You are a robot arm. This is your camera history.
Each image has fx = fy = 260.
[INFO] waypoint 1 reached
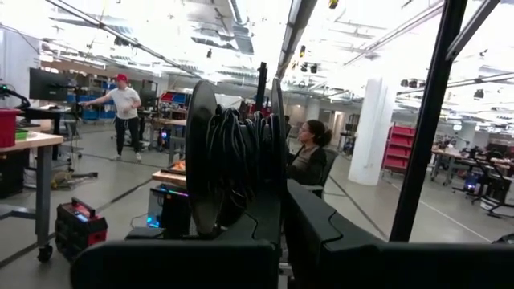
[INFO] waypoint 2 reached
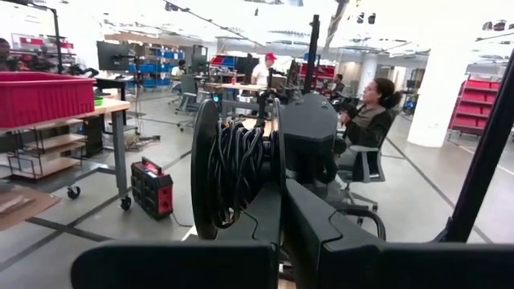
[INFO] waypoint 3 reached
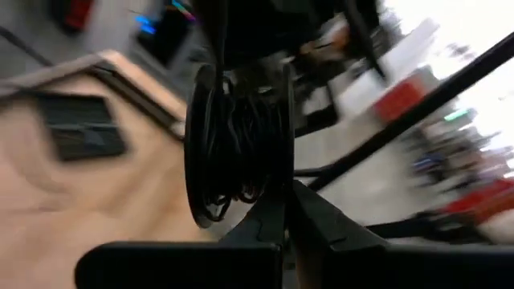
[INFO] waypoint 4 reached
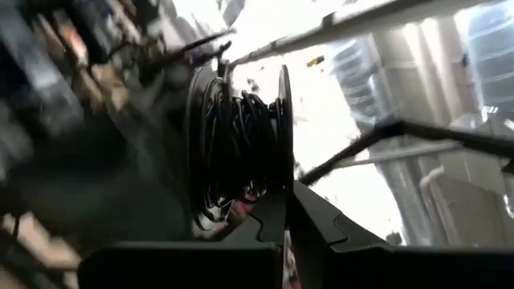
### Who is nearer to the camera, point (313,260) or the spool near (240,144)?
point (313,260)

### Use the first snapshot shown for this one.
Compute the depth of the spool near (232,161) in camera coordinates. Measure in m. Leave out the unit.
0.11

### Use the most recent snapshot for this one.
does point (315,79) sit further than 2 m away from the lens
Yes.

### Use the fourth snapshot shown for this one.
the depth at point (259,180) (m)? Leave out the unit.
0.11

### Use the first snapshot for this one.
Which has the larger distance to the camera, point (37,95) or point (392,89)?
point (392,89)

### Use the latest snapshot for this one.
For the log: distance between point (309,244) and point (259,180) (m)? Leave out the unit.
0.04

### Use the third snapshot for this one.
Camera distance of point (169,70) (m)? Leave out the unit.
2.45

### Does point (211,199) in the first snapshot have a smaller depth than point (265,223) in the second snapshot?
No.

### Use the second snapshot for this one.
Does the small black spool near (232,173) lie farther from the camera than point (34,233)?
No.

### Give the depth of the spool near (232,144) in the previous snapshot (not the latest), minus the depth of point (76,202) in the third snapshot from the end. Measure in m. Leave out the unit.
-2.31

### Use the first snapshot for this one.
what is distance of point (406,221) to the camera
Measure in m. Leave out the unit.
0.65

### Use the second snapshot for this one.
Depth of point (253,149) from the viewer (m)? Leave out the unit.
0.11

